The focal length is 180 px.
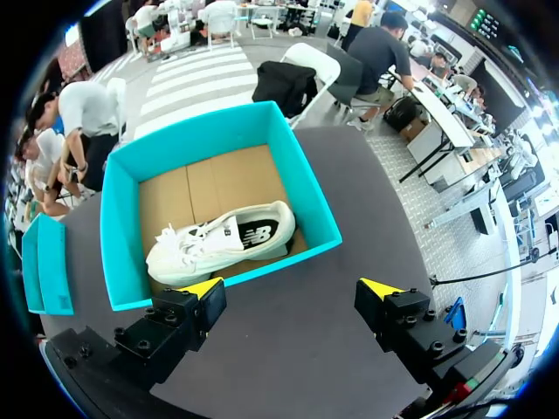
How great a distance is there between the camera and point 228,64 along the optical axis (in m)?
1.795

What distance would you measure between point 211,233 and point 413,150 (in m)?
2.211

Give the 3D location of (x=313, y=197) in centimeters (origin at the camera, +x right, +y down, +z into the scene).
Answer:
(3.3, -2.6, 28.2)

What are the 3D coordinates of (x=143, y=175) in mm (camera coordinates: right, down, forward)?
(-358, -94, 331)

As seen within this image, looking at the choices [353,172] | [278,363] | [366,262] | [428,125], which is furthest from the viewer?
[428,125]

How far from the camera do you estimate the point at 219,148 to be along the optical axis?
1.267 ft

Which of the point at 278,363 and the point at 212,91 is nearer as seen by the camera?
the point at 278,363

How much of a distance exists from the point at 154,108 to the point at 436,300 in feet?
11.566

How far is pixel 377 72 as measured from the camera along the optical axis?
840mm

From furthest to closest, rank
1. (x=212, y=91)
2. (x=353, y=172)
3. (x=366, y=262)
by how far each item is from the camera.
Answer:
(x=212, y=91) → (x=353, y=172) → (x=366, y=262)

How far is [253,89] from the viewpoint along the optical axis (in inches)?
64.34

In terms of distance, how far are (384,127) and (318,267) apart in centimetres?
208.8

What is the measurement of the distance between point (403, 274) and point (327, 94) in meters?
2.112

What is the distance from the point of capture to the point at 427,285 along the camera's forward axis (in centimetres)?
40.0

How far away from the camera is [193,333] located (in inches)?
2.51

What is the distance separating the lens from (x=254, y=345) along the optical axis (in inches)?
11.50

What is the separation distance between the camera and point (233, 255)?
0.249 m

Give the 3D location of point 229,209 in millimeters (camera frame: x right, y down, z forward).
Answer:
(-131, -12, 370)

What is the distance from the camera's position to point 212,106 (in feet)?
4.806

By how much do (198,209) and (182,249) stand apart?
0.419ft

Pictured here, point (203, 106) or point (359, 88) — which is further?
point (203, 106)

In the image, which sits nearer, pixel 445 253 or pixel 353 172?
pixel 353 172

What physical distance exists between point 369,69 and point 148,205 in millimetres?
1304
